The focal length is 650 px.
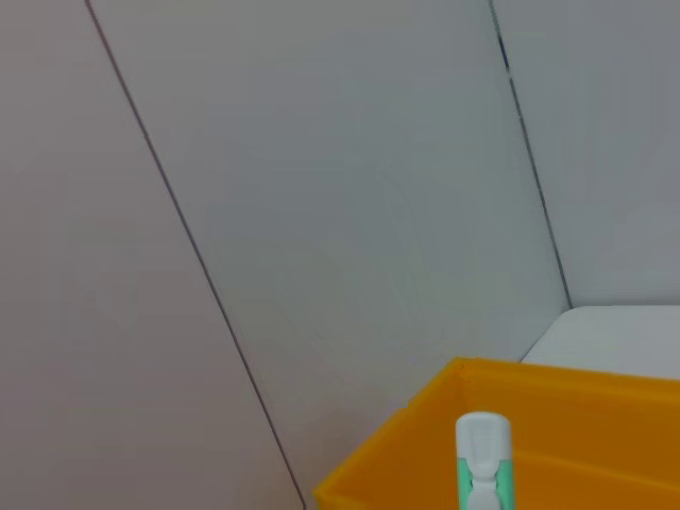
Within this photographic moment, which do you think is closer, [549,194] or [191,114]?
[191,114]

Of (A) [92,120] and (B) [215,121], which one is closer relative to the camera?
(A) [92,120]

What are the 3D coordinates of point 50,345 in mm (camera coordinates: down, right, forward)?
(44, -140, 325)

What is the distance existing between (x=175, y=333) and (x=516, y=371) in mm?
200

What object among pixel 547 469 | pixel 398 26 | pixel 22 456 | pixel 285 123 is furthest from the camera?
pixel 398 26

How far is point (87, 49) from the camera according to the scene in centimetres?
34.4

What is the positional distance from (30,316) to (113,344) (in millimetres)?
45

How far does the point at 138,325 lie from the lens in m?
0.358

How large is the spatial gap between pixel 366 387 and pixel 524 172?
0.302 meters

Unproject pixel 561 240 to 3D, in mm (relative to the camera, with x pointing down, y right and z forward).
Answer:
(-18, 240, 683)

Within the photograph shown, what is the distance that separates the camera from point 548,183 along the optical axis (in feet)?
2.176

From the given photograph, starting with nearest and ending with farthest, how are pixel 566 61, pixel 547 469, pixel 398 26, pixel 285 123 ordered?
pixel 547 469, pixel 285 123, pixel 398 26, pixel 566 61

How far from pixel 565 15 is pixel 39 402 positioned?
52.6 centimetres

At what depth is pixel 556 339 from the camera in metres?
0.645

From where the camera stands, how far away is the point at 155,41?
1.221ft

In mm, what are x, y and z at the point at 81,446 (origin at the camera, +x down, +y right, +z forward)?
(97, -128, 334)

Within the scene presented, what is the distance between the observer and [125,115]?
35.8 centimetres

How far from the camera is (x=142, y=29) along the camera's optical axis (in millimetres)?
367

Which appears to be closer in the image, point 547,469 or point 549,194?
point 547,469

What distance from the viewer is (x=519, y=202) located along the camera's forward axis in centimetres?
64.5

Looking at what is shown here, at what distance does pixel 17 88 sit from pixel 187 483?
23.1cm

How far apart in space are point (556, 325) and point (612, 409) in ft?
1.109

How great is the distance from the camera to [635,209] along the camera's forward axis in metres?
0.623
